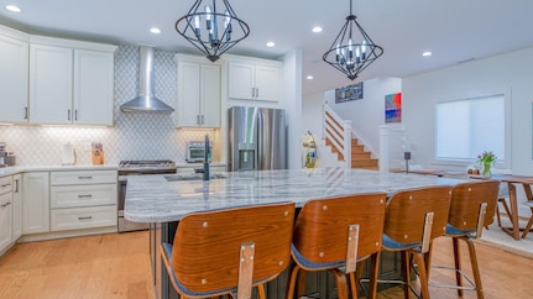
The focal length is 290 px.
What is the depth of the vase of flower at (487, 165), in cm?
408.6
